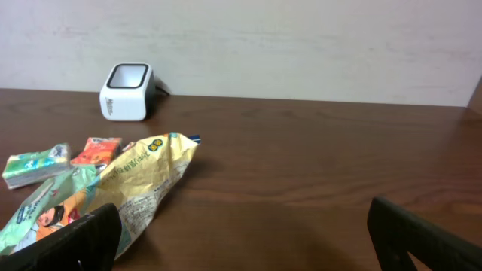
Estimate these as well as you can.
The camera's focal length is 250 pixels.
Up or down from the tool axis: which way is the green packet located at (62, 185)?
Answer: Down
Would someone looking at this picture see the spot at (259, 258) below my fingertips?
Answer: Yes
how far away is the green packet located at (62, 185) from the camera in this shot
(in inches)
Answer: 10.9 in
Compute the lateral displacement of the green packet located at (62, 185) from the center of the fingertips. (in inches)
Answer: Left: 8.0 in
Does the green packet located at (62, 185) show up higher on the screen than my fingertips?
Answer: Yes
